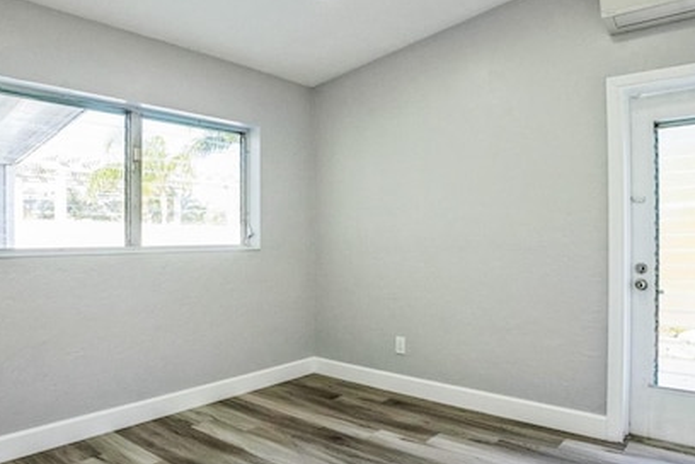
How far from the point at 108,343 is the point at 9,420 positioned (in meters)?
0.63

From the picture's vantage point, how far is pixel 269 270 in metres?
4.17

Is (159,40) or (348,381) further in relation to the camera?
(348,381)

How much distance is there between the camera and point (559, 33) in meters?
3.17

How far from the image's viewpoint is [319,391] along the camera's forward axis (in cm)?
396

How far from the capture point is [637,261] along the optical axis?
3009 mm

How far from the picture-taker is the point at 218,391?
3.73 m

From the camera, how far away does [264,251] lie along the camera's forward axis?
4.13 m

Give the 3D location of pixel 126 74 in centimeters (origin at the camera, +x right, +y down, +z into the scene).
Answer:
(-143, -102, 323)

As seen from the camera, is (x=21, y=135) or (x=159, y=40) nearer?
(x=21, y=135)

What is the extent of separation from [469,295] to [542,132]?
1.20 m

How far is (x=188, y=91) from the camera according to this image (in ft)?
11.7

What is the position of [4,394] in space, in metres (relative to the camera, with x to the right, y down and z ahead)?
(-1.86, 0.88, 2.70)

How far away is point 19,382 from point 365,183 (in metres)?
2.71

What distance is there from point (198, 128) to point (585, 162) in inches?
107

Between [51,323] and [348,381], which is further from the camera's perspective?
[348,381]

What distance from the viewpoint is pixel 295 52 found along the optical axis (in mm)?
3783

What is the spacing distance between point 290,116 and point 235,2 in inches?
55.6

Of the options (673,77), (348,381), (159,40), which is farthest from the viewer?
(348,381)

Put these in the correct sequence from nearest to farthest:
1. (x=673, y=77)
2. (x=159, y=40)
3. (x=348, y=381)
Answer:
1. (x=673, y=77)
2. (x=159, y=40)
3. (x=348, y=381)

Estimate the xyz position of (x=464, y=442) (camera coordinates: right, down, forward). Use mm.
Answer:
(682, 1233, 2955)

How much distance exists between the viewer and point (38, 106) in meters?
2.96

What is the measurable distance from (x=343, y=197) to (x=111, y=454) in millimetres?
2531
